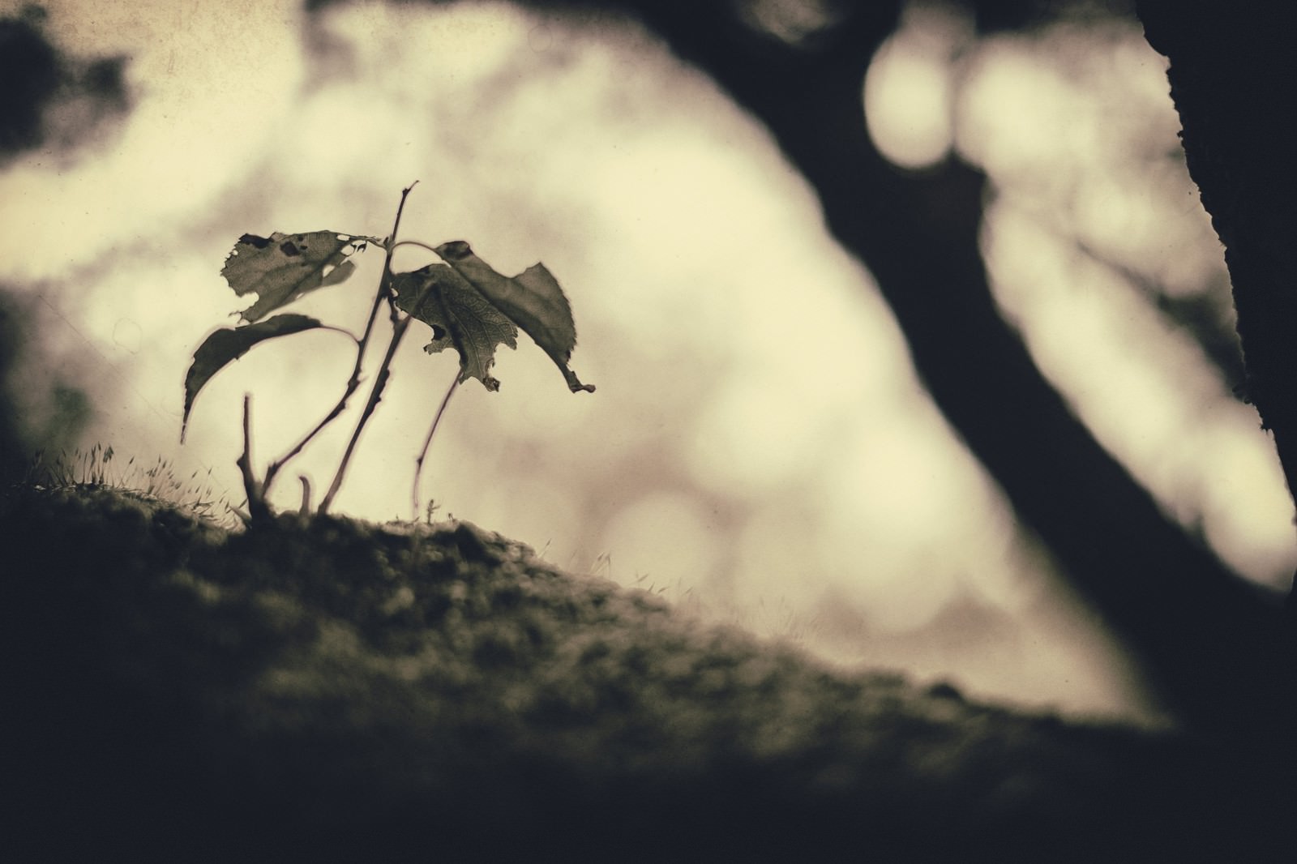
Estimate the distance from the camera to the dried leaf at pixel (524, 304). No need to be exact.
roughly 21 centimetres
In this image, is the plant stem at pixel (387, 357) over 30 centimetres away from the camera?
nope
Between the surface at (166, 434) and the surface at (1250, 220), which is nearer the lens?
the surface at (1250, 220)
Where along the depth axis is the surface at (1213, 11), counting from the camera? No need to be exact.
roughly 16 centimetres
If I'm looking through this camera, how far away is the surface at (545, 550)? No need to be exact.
roughly 27 centimetres
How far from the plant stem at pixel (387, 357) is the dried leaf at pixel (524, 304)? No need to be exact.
roughly 3 centimetres
